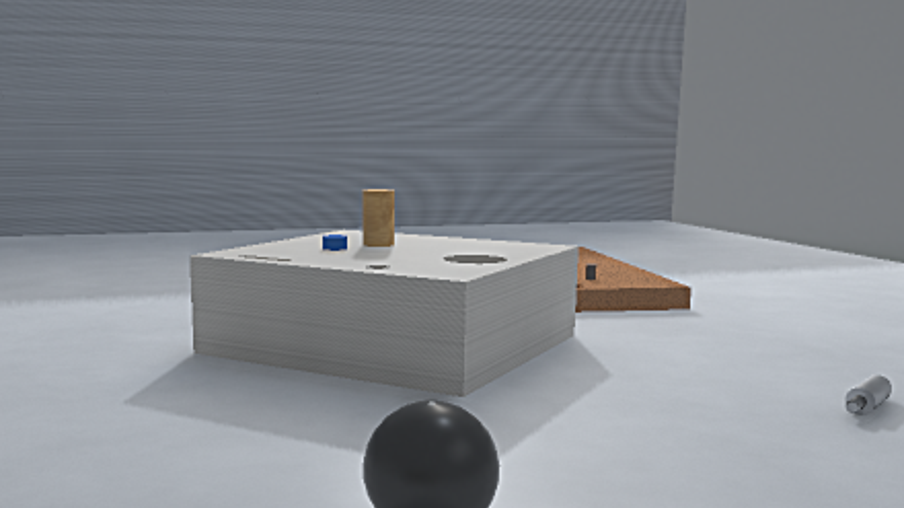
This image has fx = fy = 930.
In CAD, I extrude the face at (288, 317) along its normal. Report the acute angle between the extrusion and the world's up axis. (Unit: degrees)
90°
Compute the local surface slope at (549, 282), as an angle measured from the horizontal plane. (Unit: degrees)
90°
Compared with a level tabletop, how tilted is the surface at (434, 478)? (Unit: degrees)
76°
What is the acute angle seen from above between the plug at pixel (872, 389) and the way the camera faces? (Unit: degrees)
37°
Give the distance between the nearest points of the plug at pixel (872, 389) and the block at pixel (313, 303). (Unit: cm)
14.4cm
